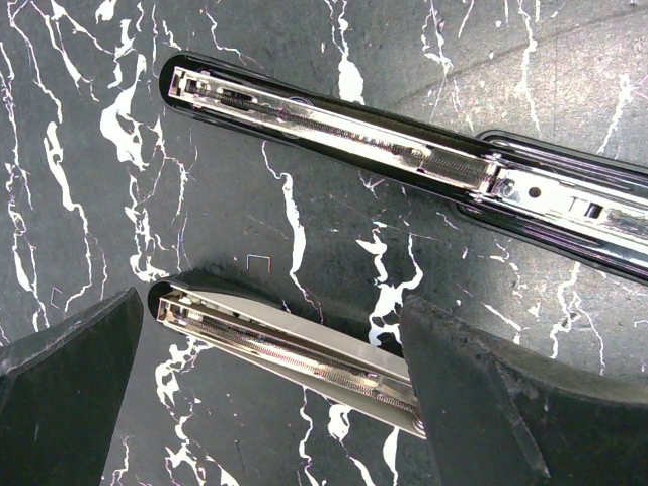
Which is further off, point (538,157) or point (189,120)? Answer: point (189,120)
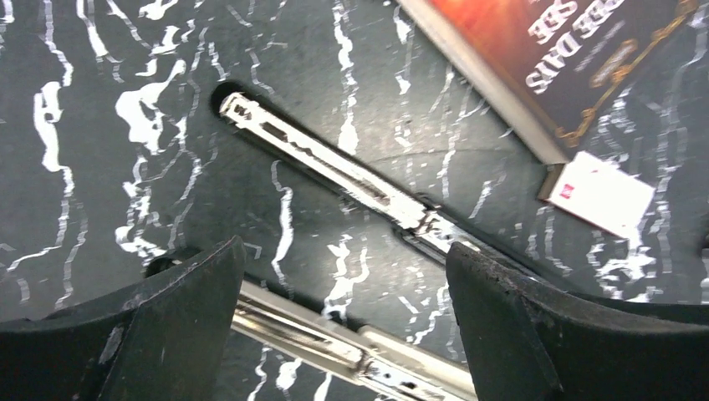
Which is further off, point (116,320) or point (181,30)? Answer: point (181,30)
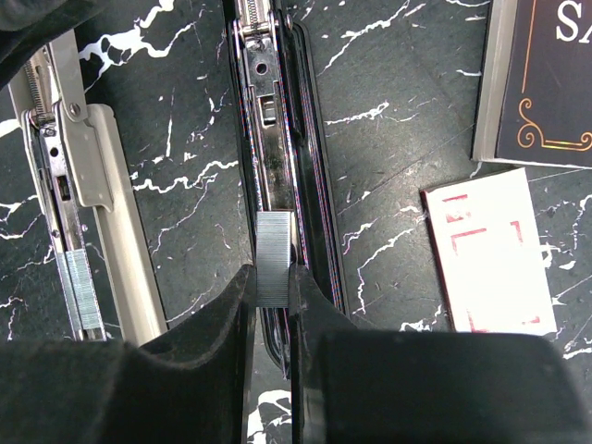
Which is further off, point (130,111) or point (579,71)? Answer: point (130,111)
